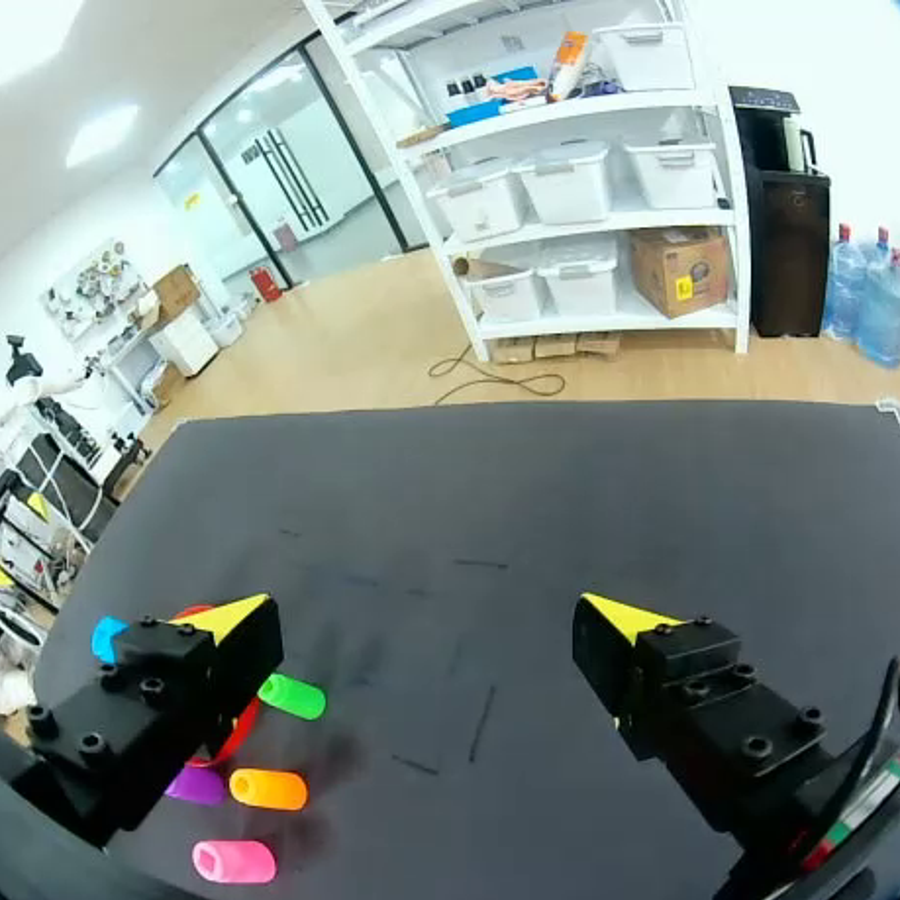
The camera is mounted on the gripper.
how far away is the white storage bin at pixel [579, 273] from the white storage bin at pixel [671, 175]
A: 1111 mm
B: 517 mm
B

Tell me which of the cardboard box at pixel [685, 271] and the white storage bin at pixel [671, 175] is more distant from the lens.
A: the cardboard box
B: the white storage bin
A

